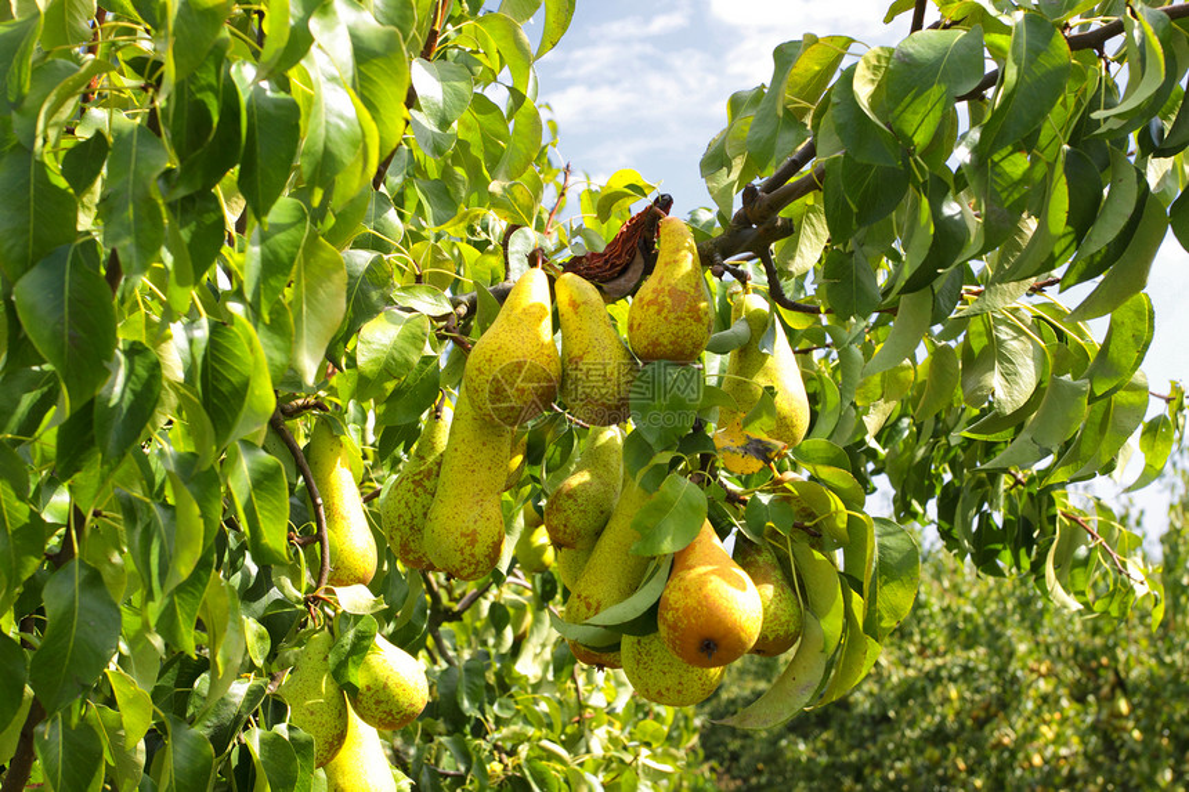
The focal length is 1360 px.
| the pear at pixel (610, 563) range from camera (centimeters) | 84.7 |
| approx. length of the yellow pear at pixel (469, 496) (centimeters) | 12.4 |
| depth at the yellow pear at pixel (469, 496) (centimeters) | 90.3 |
